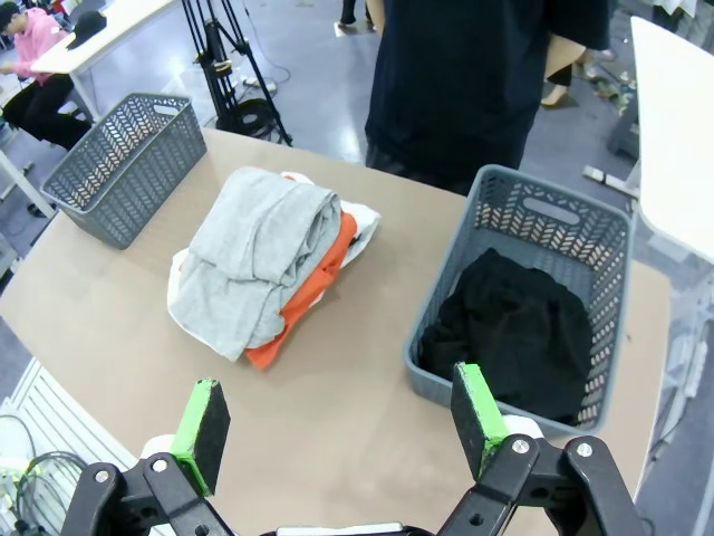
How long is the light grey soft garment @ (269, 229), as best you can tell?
I'd put the light grey soft garment @ (269, 229) at 24.0 cm.
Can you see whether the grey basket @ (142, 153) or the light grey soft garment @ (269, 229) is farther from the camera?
The grey basket, by depth.
